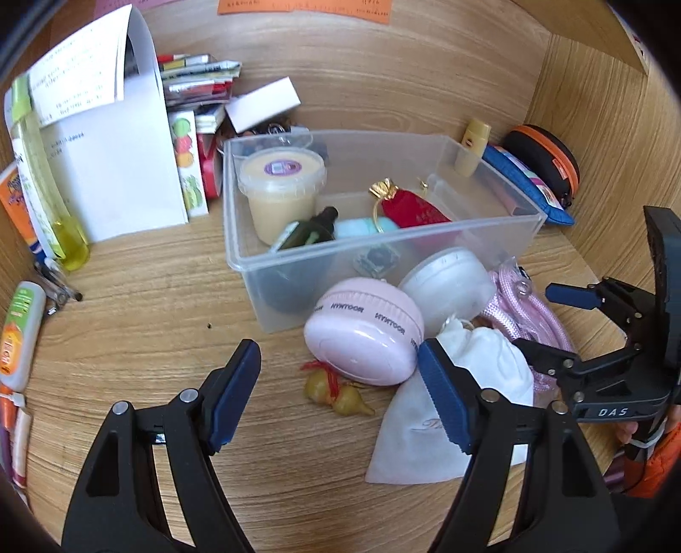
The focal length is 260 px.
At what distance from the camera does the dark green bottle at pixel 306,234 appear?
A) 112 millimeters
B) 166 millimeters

B

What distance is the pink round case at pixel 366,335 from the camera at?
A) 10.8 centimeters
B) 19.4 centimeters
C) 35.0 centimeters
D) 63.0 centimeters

A

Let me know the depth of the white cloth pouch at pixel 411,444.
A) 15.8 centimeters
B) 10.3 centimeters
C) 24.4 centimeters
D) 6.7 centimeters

B

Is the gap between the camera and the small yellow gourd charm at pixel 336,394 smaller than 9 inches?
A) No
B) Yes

B

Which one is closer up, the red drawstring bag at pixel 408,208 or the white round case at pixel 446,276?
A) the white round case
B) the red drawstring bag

A

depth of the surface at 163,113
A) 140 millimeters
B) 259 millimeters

A

